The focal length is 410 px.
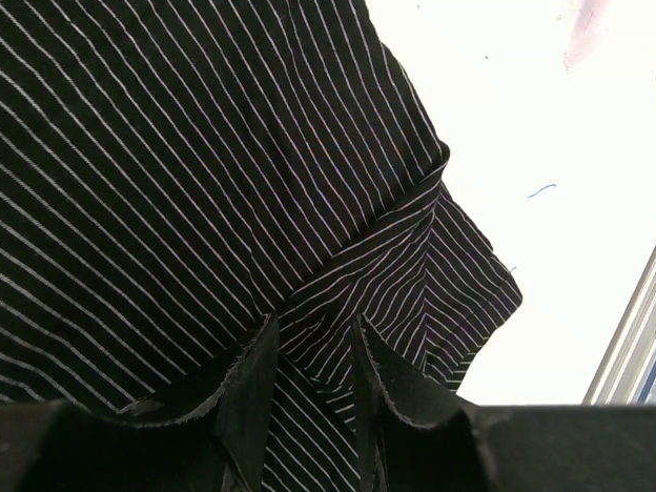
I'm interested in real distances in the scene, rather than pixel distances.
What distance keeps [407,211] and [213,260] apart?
79 millimetres

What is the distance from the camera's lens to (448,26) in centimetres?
16.9

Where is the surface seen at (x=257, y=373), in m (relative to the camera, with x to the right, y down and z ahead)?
(-0.018, 0.032, 0.103)

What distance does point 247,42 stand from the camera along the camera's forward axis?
130 millimetres

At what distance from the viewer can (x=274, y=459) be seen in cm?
16.6

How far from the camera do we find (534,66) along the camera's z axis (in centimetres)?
19.7

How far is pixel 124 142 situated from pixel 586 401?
0.32 metres

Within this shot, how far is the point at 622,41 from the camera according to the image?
225 millimetres

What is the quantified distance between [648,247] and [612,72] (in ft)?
0.43

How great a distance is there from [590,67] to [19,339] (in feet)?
0.92

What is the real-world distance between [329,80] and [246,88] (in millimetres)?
30

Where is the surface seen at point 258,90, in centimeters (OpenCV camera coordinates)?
(-2.3, -5.1, 13.6)

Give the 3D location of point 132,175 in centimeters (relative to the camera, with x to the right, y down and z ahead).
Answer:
(-5.9, -2.1, 12.5)

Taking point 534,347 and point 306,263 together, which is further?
point 534,347

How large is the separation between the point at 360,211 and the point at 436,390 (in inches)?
3.66

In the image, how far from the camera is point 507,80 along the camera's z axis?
19.0 cm

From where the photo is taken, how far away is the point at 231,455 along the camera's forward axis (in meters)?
0.07

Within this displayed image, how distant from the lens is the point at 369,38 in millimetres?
148

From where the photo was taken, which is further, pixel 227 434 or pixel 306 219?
pixel 306 219

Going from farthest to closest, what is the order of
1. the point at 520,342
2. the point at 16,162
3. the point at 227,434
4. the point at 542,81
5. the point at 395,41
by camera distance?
the point at 520,342 → the point at 542,81 → the point at 395,41 → the point at 16,162 → the point at 227,434

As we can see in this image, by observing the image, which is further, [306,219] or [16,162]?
[306,219]

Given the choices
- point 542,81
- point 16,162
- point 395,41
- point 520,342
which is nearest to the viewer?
point 16,162

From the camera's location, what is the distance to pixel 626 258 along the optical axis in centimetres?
27.2
